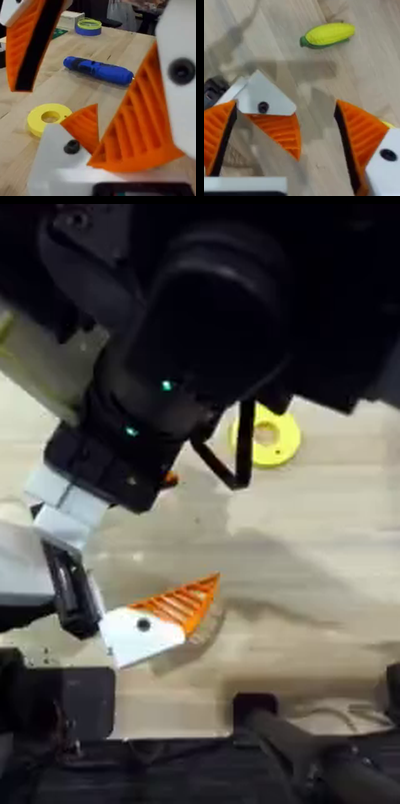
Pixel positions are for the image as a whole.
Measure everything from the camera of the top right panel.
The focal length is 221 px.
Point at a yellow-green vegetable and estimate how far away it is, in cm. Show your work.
Location: (327, 35)
Edges: (300, 43), (354, 26)
Size in pixels = √((354 − 300)² + (43 − 26)²) = 57 px
True size ≈ 9.1 cm
Distance from the camera = focal length × true size ÷ size in pixels = 221 × 9.1 ÷ 57 = 35.3 cm
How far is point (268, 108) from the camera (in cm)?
21.1
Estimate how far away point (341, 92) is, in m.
0.393
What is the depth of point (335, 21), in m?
0.377
